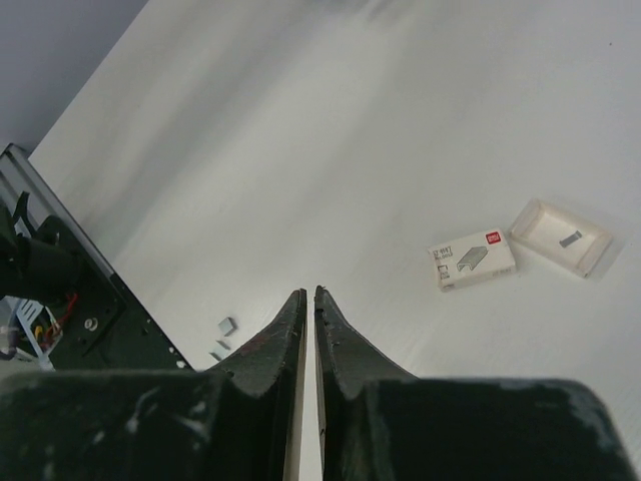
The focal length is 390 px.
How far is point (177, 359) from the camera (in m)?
0.36
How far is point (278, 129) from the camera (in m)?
0.40
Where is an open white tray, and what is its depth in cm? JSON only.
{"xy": [560, 236], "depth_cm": 26.4}
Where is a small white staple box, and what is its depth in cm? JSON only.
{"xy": [472, 262], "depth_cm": 27.1}
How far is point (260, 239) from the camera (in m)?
0.37
